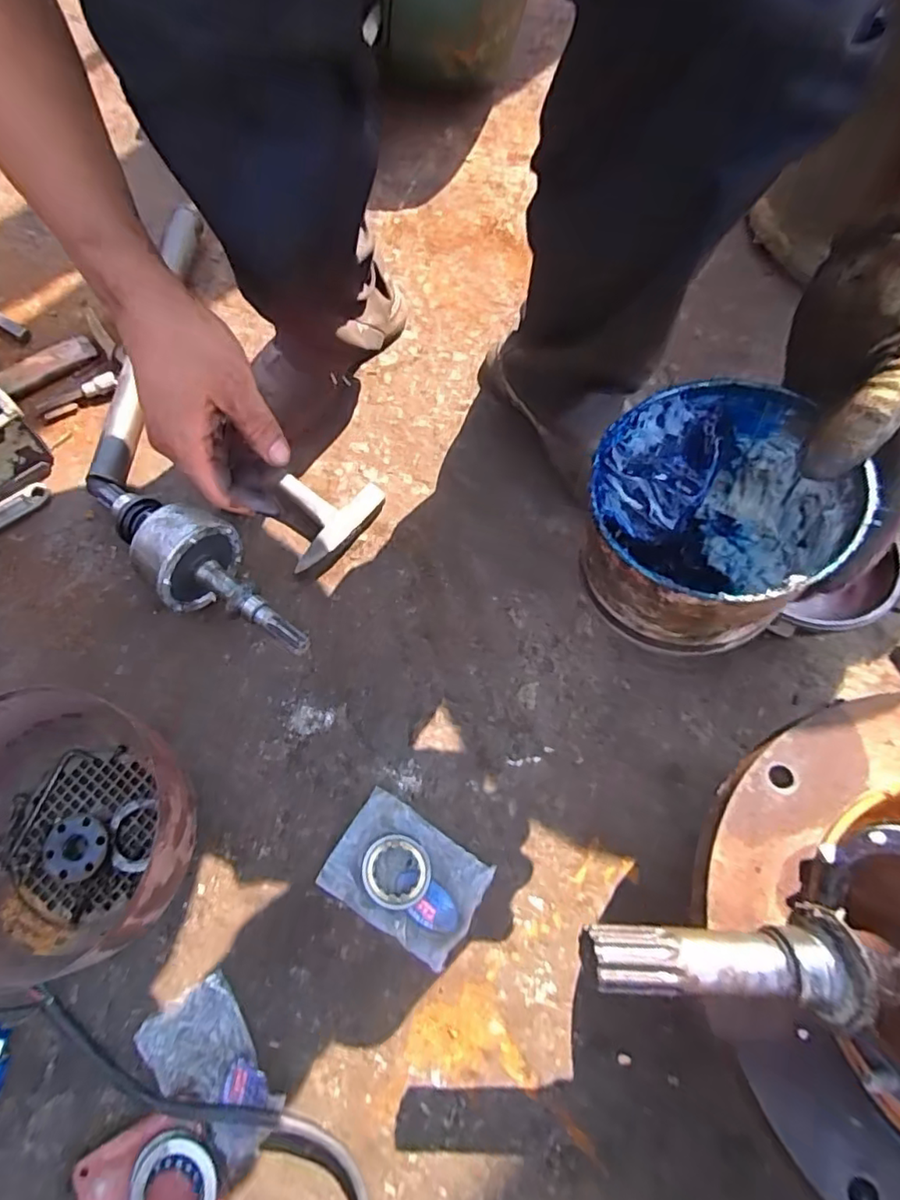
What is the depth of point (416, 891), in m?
0.515
